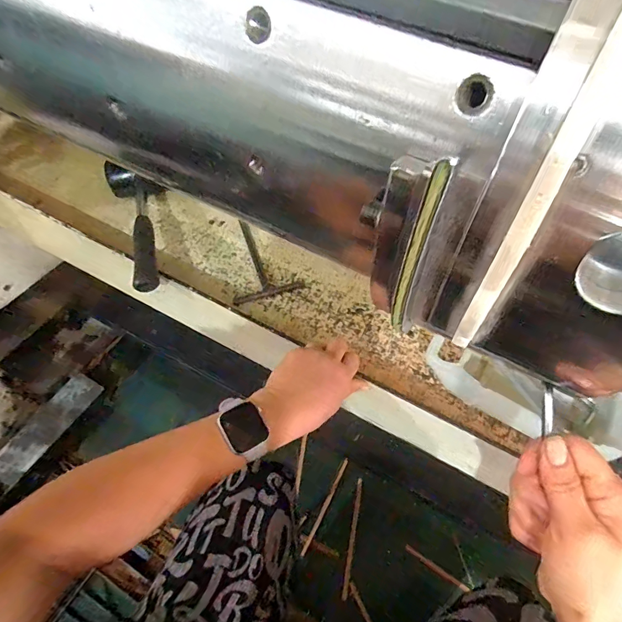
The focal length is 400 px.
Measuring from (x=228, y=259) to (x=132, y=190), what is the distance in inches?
7.69

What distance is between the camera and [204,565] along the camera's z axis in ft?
1.581

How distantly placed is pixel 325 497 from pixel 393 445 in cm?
17.7

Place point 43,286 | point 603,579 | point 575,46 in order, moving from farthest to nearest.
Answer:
point 43,286 → point 603,579 → point 575,46

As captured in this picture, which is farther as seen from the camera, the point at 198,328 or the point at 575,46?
the point at 198,328

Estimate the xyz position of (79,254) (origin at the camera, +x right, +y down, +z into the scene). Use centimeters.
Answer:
(-50.2, -11.8, 93.3)

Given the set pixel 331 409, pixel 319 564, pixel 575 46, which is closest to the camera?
pixel 575 46

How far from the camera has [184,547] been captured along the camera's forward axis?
1.678ft

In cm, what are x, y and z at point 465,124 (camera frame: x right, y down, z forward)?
(6.3, -7.4, 16.1)

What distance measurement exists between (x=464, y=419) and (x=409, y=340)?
0.407 ft

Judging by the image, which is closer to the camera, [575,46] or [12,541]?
[575,46]

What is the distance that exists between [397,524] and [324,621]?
0.212 metres

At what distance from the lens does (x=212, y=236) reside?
64.0 centimetres

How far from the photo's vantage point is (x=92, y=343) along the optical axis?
0.925m

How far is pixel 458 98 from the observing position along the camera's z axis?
15.8cm

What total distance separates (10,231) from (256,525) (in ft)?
2.330

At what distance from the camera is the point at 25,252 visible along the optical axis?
0.848 m

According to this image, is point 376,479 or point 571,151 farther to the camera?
point 376,479

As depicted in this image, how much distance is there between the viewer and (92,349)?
3.038ft

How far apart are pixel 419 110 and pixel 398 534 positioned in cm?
79.3

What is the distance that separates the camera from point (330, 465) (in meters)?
0.801

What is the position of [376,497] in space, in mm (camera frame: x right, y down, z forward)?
(137, 383, 781)

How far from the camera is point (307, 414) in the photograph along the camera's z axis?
0.390 metres
